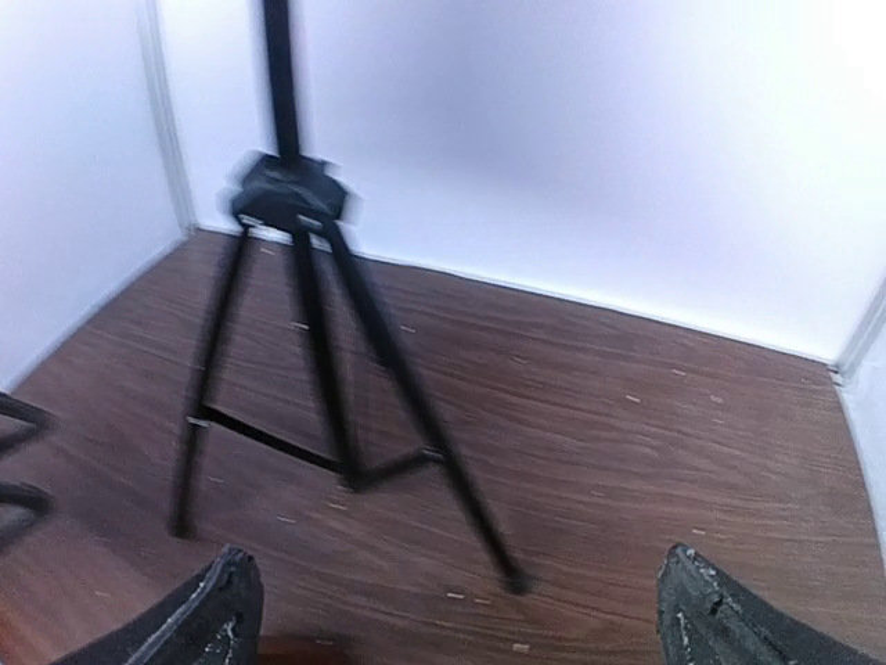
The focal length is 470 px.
**Does the ray from the fingers go within 5 centimetres of the stand near (287, 194)?
(1) Yes (2) No**
(2)

**Along the gripper's pointing direction, would the stand near (287, 194) lie beyond a 10 centimetres advance?
(1) Yes (2) No**
(1)

**How far ahead of your fingertips is the tripod leg near (213, 326), counting only the way the gripper faces?
(1) 8 centimetres (2) 17 centimetres**
(2)

**On which side, left or right, of the fingers is the tripod leg near (213, 326)?
(1) left (2) right**
(1)

